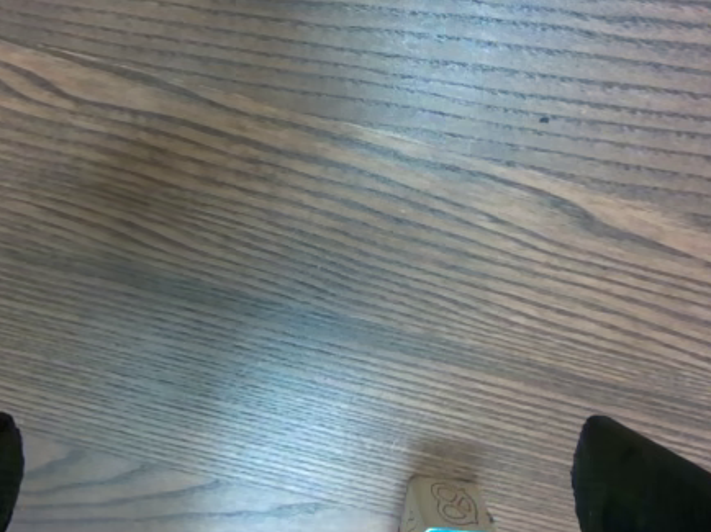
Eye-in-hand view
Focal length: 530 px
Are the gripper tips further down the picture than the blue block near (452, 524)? No
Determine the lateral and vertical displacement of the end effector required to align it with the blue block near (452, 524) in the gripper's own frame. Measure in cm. Right by 6.5 centimetres, then down by 11.7 centimetres
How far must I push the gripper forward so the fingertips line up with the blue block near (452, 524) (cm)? Around 7.2 centimetres
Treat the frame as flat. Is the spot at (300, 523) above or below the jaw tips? Below
